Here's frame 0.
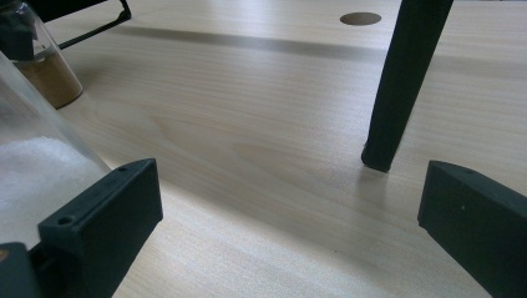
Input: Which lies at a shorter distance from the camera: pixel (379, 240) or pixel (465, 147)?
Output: pixel (379, 240)
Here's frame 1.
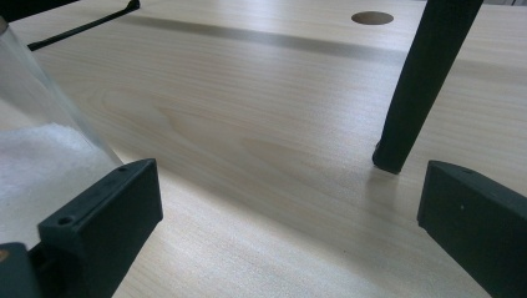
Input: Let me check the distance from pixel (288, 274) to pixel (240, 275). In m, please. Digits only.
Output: 0.020
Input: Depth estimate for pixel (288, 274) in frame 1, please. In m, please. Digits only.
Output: 0.109
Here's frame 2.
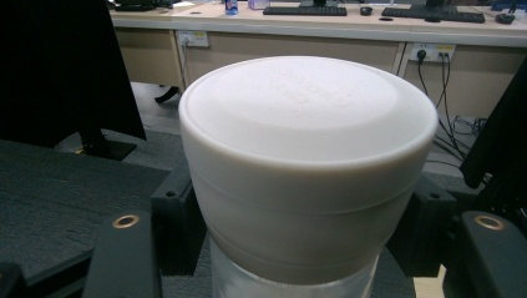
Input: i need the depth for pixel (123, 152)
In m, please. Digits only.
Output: 1.821
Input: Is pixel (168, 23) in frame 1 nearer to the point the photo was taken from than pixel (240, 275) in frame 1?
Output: no
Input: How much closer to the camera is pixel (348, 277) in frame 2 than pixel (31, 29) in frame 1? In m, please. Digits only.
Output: 0.309
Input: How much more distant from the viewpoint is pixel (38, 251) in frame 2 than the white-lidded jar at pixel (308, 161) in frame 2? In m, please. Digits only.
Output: 0.148
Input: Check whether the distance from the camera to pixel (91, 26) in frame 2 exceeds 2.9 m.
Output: no
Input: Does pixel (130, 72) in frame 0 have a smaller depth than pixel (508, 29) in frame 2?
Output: yes
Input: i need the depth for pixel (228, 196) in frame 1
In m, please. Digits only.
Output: 0.141
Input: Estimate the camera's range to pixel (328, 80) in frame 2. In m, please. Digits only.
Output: 0.077
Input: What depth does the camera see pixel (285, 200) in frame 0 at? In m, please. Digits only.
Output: 0.128
